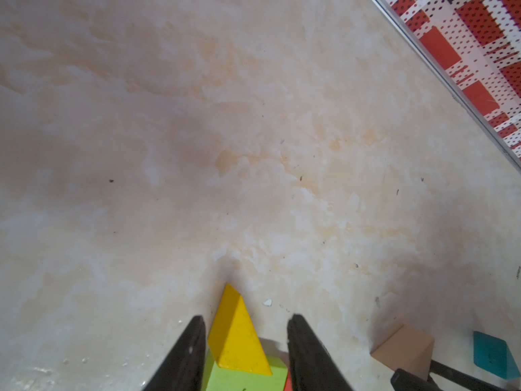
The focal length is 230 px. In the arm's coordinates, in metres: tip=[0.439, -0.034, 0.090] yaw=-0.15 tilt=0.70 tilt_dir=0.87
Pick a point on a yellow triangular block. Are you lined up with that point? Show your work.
Yellow triangular block: pixel (236, 339)
Spot straight below the gripper: (203, 287)
Offset right in the image: about 0.015 m
Offset up in the image: about -0.025 m
Image right, in the arm's axes = (cos(yaw), sin(yaw)) = (cos(-0.15), sin(-0.15)) = (0.989, -0.149)
Image up, in the arm's axes = (-sin(yaw), cos(yaw)) = (0.149, 0.989)
Move = offset right * image right + offset up * image up = 0.015 * (0.989, -0.149) + (-0.025) * (0.149, 0.989) = (0.011, -0.027) m
Target = tip + move = (0.439, -0.034) + (0.011, -0.027) = (0.450, -0.061) m
Length of the move = sqrt(0.011^2 + (-0.027)^2) = 0.029 m
Lined up (within 0.02 m)? 0.029 >= 0.02, so no
